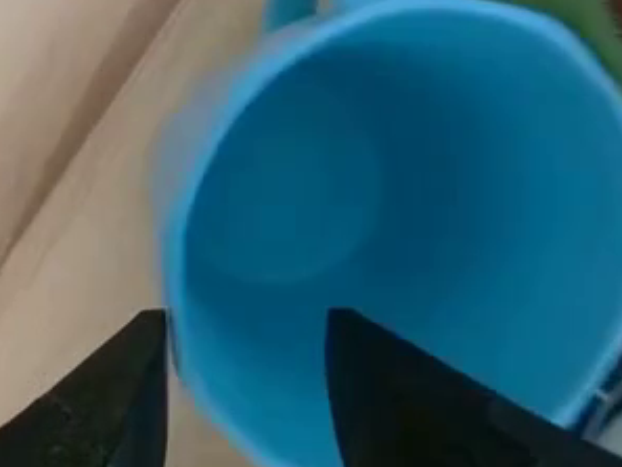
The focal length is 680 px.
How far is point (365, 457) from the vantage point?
0.09 m

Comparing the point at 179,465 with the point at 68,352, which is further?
the point at 179,465

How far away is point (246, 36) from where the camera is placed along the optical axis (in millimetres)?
198

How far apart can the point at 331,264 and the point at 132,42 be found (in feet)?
0.34

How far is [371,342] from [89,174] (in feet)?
0.41

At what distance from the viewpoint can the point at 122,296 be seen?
204mm

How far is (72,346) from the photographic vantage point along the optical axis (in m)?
0.20

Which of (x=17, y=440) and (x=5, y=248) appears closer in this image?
(x=17, y=440)

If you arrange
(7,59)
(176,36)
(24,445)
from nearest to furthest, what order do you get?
(24,445), (176,36), (7,59)

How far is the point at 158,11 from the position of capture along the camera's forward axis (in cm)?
23.1

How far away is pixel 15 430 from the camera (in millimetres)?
63

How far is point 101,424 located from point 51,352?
0.15 meters

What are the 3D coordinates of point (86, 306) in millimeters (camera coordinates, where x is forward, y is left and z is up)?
(201, 69, -23)

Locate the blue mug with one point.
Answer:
(415, 235)

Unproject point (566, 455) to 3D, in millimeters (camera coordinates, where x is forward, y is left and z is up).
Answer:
(68, -23, -20)

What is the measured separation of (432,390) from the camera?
80mm

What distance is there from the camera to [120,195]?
0.646 ft
